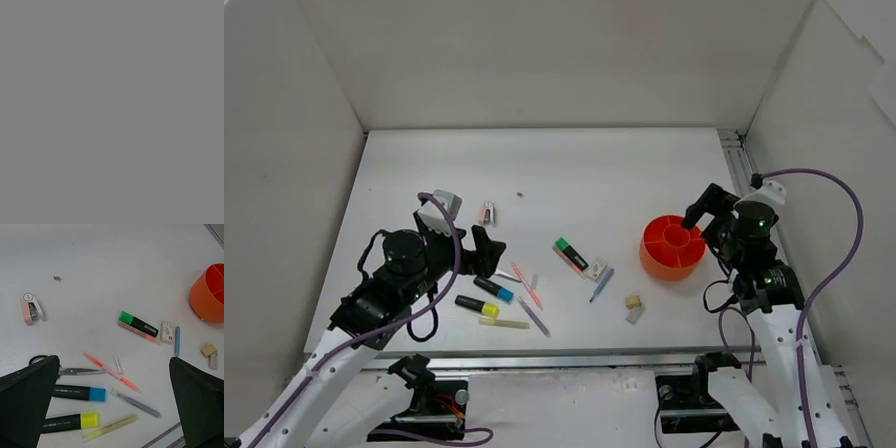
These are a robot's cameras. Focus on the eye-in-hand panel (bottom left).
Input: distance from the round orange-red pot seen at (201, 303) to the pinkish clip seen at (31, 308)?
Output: Between the round orange-red pot seen at (201, 303) and the pinkish clip seen at (31, 308), the distance is 41.5 centimeters.
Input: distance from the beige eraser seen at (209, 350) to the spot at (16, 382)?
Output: Between the beige eraser seen at (209, 350) and the spot at (16, 382), the distance is 46.8 centimeters.
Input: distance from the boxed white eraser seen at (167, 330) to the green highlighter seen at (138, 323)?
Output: Between the boxed white eraser seen at (167, 330) and the green highlighter seen at (138, 323), the distance is 7.7 centimeters.
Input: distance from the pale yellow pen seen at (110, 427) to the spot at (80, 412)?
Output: Between the pale yellow pen seen at (110, 427) and the spot at (80, 412), the distance is 6.6 centimeters.
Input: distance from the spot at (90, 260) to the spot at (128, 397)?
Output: Between the spot at (90, 260) and the spot at (128, 397), the distance is 38.0 centimeters.
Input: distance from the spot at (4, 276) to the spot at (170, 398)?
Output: Between the spot at (4, 276) and the spot at (170, 398), the distance is 48.6 centimeters.
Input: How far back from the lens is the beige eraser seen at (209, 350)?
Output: The camera's distance to the beige eraser seen at (209, 350) comes out to 45.3 centimeters.
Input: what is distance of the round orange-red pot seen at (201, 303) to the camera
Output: From the viewpoint of this photo, the round orange-red pot seen at (201, 303) is 46.6 centimeters away.
